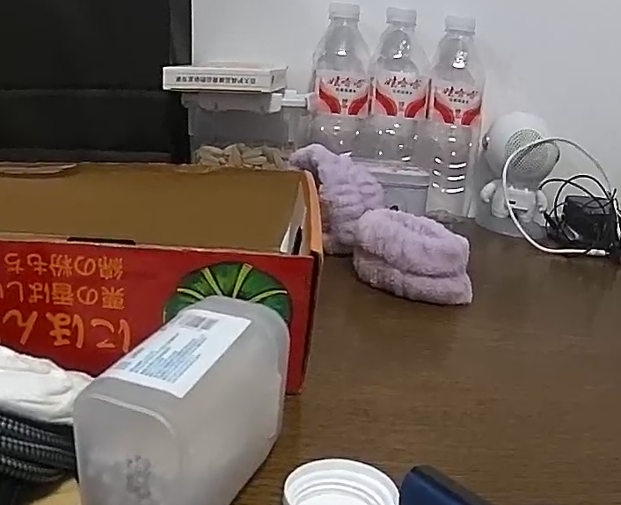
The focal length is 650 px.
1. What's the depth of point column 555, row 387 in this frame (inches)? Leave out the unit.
13.6
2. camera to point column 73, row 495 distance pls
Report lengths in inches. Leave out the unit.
7.7
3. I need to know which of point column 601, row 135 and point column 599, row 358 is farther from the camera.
point column 601, row 135
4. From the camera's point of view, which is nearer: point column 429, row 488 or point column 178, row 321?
point column 429, row 488
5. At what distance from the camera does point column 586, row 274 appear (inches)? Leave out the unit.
22.2
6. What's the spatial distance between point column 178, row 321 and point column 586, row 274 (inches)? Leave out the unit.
17.9
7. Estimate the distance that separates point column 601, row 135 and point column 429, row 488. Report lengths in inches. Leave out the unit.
27.9
